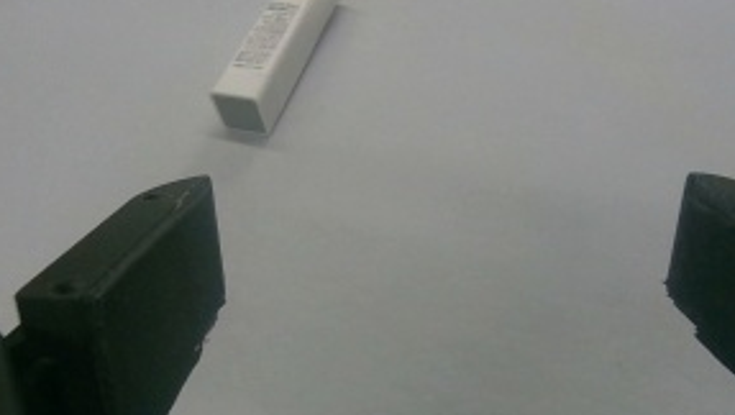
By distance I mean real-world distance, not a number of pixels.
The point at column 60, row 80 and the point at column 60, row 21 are 4.4 centimeters apart.
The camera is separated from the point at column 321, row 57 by 23.8 centimeters.
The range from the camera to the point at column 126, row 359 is 7.1 centimeters.
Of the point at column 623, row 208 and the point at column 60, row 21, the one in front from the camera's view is the point at column 623, row 208.
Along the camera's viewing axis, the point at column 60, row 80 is 24.1 centimeters out.
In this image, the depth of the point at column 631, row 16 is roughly 23.9 centimeters.
